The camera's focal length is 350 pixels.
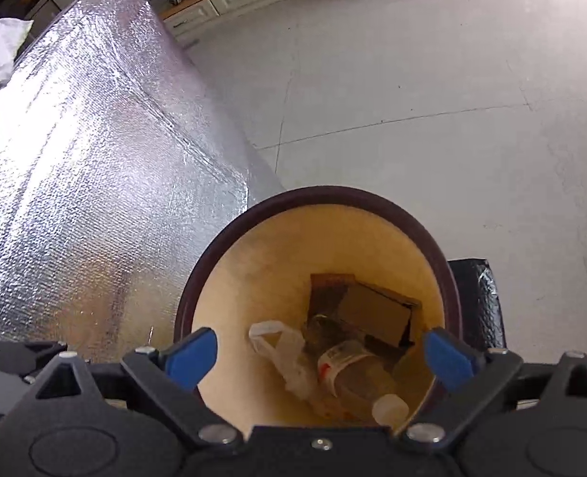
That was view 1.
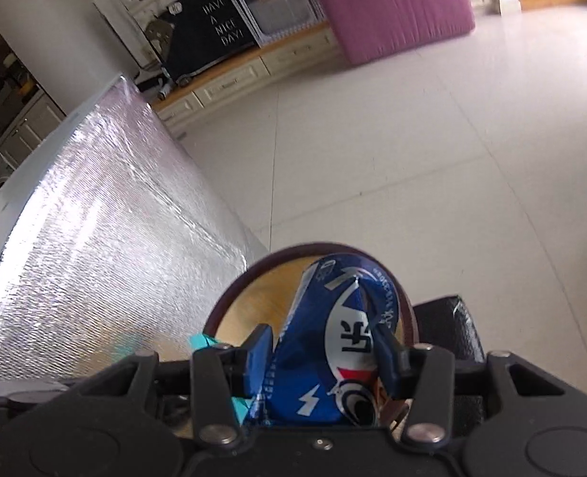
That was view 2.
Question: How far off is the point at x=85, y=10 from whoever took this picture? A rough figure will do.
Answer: roughly 68 inches

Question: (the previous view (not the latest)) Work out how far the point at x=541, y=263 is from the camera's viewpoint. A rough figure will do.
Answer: roughly 25 inches

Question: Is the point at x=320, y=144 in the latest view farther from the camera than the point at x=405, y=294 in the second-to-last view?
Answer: yes

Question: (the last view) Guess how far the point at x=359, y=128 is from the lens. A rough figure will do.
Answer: roughly 53 inches

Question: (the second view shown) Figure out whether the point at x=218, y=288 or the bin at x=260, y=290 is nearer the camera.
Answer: the bin at x=260, y=290

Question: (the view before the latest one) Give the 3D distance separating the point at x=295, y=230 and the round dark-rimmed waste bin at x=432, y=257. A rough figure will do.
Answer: roughly 5 inches

